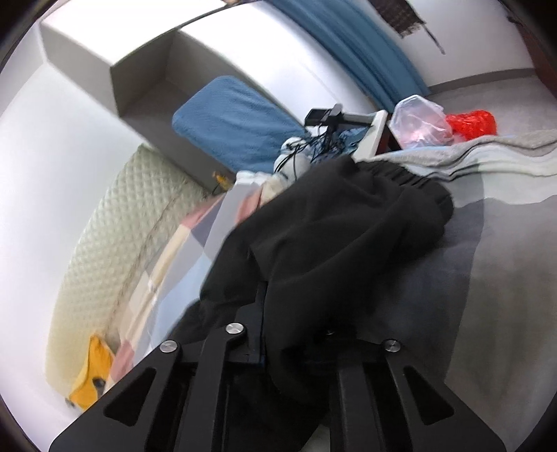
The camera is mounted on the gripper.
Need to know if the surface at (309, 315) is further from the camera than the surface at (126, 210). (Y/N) N
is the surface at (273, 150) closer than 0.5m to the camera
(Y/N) N
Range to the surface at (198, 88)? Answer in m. around 0.911m
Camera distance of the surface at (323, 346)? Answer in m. around 0.070m
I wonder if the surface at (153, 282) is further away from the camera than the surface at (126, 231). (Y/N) N
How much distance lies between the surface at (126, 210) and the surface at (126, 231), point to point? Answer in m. around 0.100m
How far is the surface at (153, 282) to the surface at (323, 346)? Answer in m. around 0.694m
